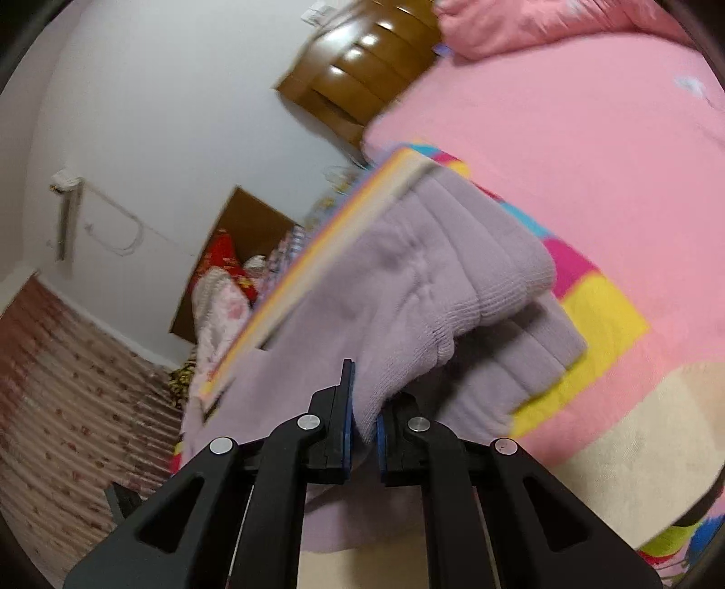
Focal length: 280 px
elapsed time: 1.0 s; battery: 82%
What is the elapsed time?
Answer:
The elapsed time is 1.0 s.
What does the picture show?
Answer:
A tilted view of a bedroom where a black gripper holds a greyish-purple cloth beside a bed with pink and multicoloured bedding.
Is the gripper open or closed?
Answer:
The gripper is mostly closed, with grey cloth bunched between its fingers.
How far is the point at (393, 365) from the pink cover at (567, 136)?
Answer:
360 mm
Now find how far the point at (456, 88) is from the point at (155, 132).
Answer:
1757 mm
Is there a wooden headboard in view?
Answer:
Yes, there is.
Is the pink cover at (567, 136) further back in the scene than the point at (359, 109)?
Answer:
nope
